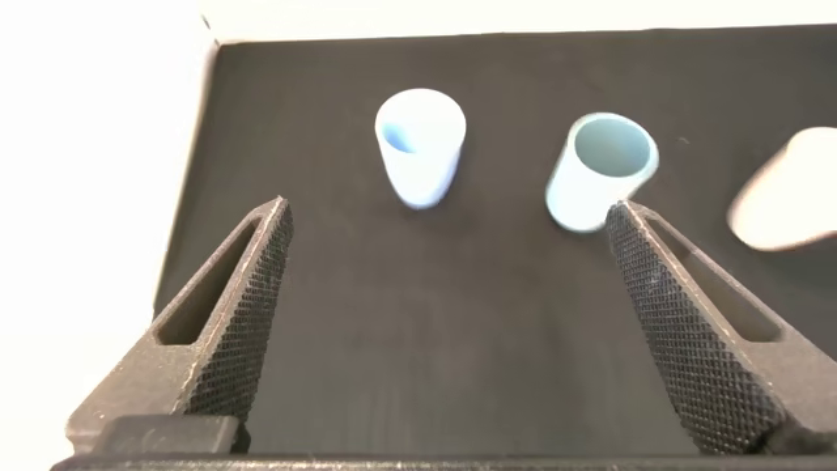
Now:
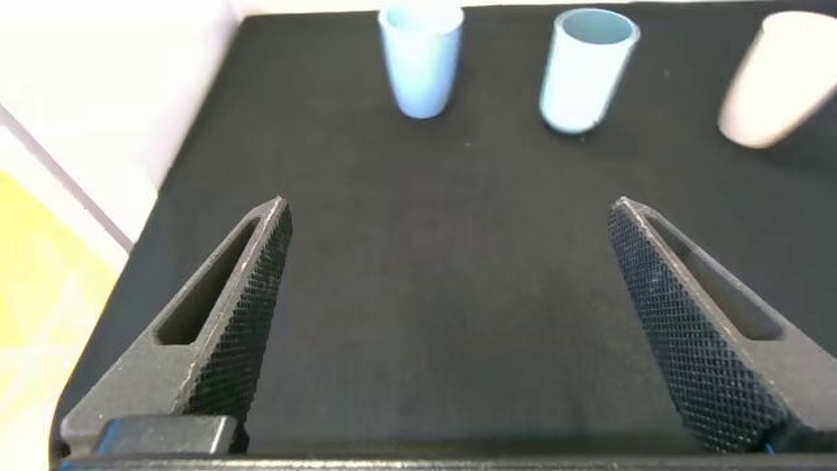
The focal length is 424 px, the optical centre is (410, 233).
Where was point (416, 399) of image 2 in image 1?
out of view
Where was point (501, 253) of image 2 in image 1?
[502, 389]
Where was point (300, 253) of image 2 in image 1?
[307, 389]
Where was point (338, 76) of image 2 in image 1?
[329, 139]
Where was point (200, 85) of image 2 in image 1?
[183, 156]
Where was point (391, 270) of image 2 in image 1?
[396, 410]
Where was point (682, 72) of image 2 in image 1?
[696, 136]
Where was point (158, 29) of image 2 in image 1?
[131, 121]
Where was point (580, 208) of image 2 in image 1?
[580, 330]
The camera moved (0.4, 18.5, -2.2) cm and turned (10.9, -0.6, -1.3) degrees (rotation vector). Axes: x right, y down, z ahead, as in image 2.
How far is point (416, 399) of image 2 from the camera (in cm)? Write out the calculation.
In image 1: out of view, so can't triangulate
Estimated depth ≈ 27.8 cm
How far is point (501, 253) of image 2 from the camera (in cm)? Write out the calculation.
In image 1: (502, 389)
Lens distortion: small
Corrected for the turn = (502, 389) rotated by (-10.9, 0.6, 1.3) degrees = (511, 492)
Shift in y = 492 - 253 = 239 px
Pixels from centre = 492 - 233 = 259 px
Depth = (focal length · move down - pixels from centre · move ahead) / shift = (424 · 18.5 - 259 · (-2.2)) / 239 = (7844 - (-569.8)) / 239 = 8413.8 / 239 = 35.2 cm
